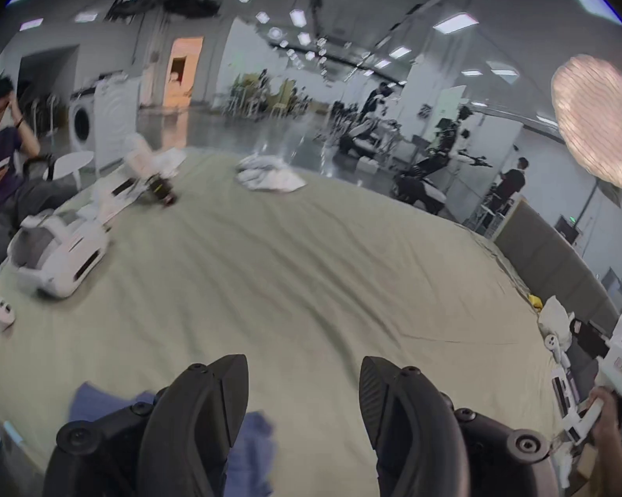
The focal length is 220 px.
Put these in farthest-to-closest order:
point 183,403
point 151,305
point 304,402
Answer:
point 151,305 → point 304,402 → point 183,403

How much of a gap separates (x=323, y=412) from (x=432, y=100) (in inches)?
252.87

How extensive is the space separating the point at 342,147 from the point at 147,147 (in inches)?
154.22

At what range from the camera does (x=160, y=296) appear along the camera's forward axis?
11.94 inches

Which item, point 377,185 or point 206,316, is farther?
point 377,185

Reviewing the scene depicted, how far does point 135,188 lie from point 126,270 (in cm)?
28.4

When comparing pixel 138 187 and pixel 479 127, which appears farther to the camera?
pixel 479 127

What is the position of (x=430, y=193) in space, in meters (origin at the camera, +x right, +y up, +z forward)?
(1.481, 0.701, 2.472)

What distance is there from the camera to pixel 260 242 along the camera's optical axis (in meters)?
0.480

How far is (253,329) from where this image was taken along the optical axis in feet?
1.032

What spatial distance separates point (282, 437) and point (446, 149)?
3035mm

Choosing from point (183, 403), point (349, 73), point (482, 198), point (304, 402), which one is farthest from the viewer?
point (349, 73)

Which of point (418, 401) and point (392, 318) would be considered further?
point (392, 318)

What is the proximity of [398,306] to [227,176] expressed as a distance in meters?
0.666

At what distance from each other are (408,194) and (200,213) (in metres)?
2.599

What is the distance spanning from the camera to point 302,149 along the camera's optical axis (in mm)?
3528

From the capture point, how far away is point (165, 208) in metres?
0.487

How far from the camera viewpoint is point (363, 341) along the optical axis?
0.350 m

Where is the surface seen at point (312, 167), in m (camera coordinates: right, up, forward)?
(0.020, 1.070, 2.831)

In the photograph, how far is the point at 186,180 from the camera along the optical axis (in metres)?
0.628

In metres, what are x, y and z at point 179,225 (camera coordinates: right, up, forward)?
(-0.301, 0.057, 0.450)

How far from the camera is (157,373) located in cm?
21.3

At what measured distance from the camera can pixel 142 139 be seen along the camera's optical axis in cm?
41.8
